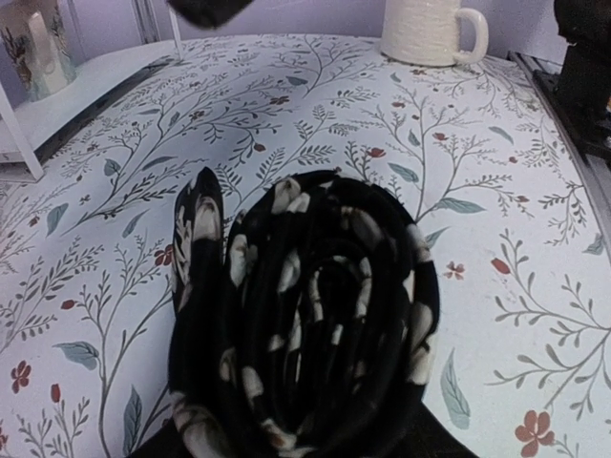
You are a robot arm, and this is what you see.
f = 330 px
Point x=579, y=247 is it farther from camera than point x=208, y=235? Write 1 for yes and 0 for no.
1

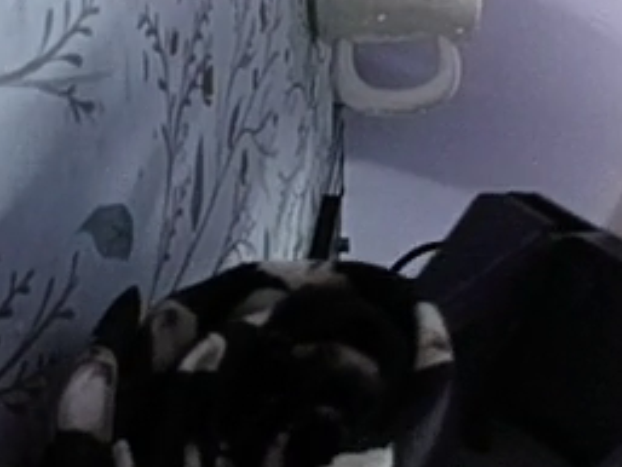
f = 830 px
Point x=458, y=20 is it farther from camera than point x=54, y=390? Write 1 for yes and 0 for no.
1

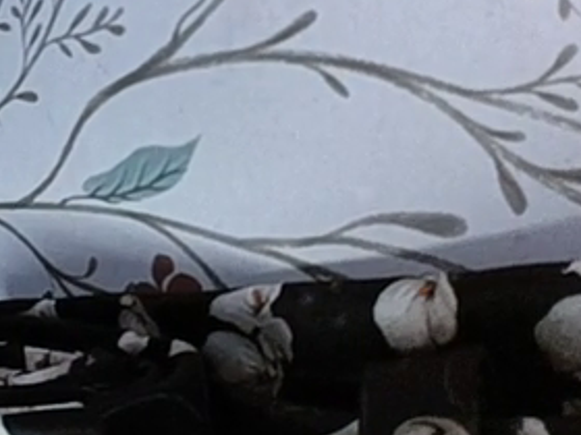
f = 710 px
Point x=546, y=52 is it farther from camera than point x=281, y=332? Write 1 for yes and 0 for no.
0

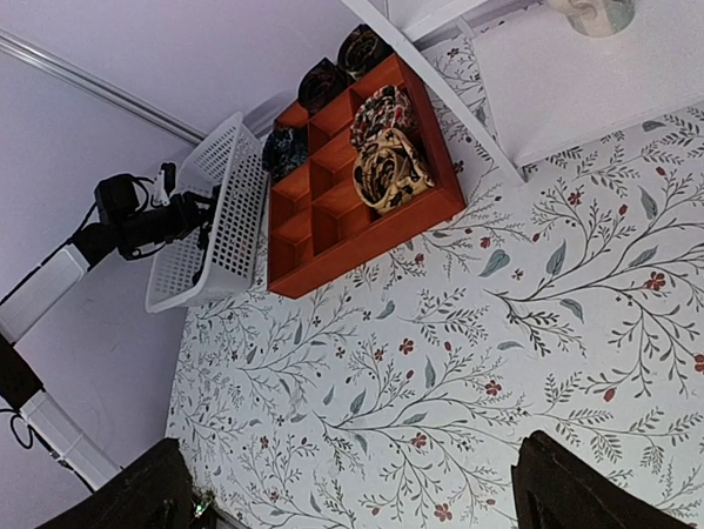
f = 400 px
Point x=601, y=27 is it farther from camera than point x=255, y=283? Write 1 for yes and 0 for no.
0

